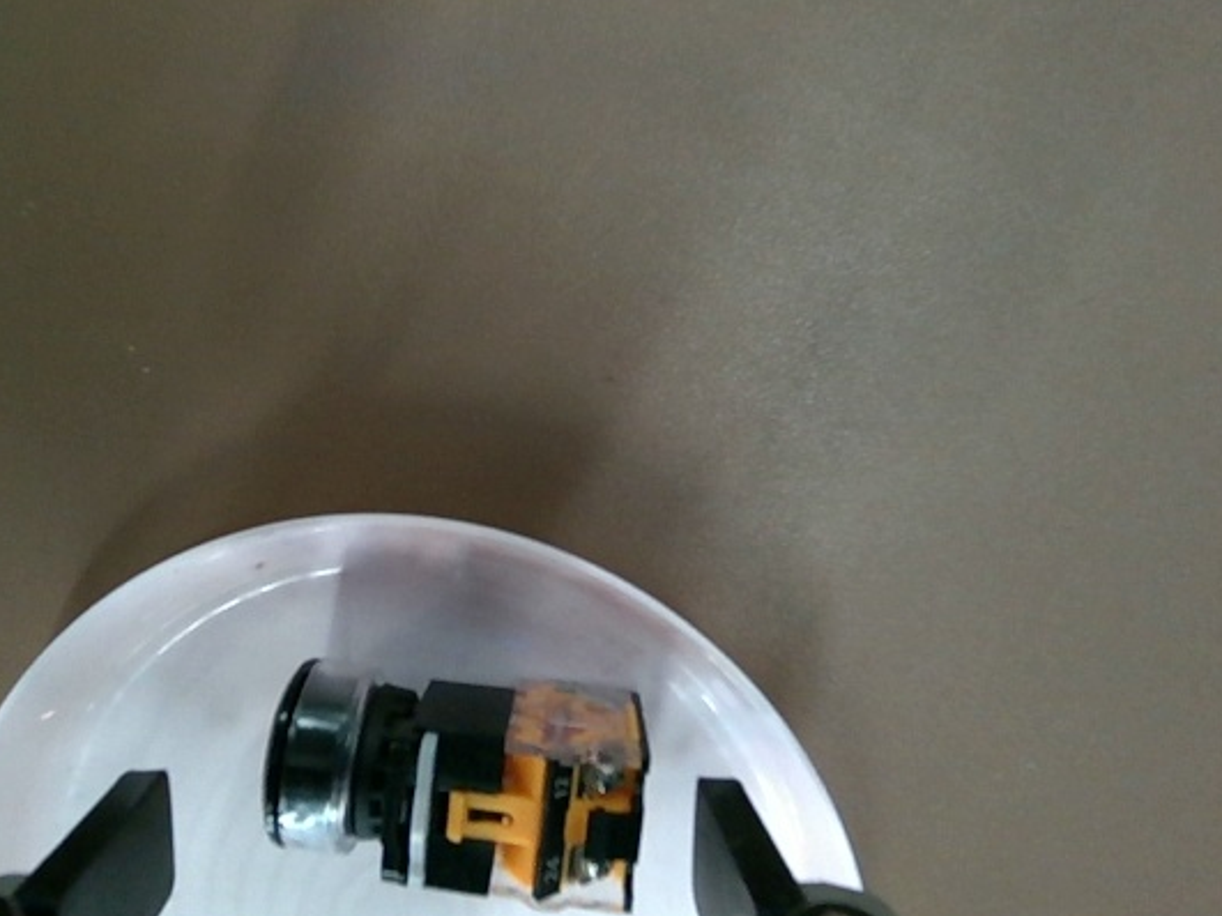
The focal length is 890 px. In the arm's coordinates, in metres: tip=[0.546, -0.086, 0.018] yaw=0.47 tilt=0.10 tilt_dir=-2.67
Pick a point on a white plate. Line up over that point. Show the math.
White plate: at (169, 673)
Going straight down, the gripper lands at: (441, 799)
Gap right in the picture ≈ -0.060 m
Gap up in the picture ≈ 0.017 m
Picture right, in the arm's axes = (cos(yaw), sin(yaw)) = (cos(0.47), sin(0.47)) = (0.892, 0.453)
Picture up, in the arm's axes = (-sin(yaw), cos(yaw)) = (-0.453, 0.892)
Move = gap right · picture right + gap up · picture up = -0.060 · (0.892, 0.453) + 0.017 · (-0.453, 0.892) = (-0.061, -0.012) m
New position = tip + move = (0.546, -0.086) + (-0.061, -0.012) = (0.485, -0.098) m
Length of the move = √((-0.061)² + (-0.012)²) = 0.062 m
Lined up already (within 0.02 m)? 0.062 ≥ 0.02, so no
